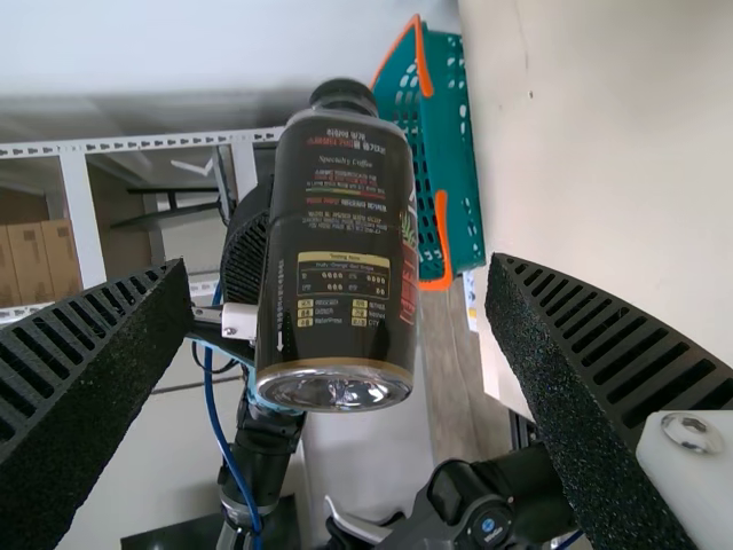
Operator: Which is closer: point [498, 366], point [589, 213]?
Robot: Closer: point [589, 213]
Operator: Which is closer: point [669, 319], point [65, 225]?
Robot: Closer: point [669, 319]
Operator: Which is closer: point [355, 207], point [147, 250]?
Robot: Closer: point [355, 207]
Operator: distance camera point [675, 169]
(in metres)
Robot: Point [675, 169] sits about 0.333 m away.
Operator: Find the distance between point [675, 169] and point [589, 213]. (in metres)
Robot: Around 0.094 m, point to point.
